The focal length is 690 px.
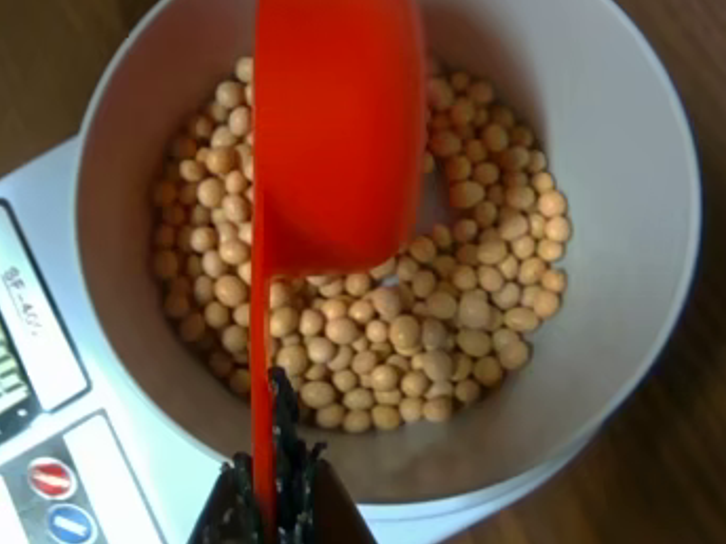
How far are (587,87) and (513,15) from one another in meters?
0.022

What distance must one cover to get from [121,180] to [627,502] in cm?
16.2

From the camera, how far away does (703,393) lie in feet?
0.687

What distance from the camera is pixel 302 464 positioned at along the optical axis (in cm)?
8.6

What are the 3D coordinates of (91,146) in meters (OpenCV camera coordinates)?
(-0.057, -0.026, 0.136)

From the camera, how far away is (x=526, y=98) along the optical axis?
0.170 m

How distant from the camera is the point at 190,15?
0.147 m

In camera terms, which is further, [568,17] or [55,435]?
[55,435]

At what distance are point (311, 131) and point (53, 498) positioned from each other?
0.449ft

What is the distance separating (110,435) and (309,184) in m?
0.110

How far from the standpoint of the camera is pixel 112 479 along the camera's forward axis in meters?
0.181

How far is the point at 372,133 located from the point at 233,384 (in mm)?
71

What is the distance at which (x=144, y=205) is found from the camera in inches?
6.08

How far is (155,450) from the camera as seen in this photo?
0.595 feet

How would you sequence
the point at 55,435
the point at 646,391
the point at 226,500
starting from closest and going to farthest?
the point at 226,500 < the point at 55,435 < the point at 646,391

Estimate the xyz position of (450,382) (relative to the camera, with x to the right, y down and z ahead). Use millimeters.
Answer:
(20, 26, 163)

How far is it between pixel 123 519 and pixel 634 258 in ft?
0.466

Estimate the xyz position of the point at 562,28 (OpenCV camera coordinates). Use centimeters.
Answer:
(4.1, -5.1, 15.1)

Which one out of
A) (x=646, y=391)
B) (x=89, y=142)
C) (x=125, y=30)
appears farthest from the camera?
(x=125, y=30)

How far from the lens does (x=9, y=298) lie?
0.192 m

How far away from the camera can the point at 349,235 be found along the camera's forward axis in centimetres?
12.1

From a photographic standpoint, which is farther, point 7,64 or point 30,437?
point 7,64
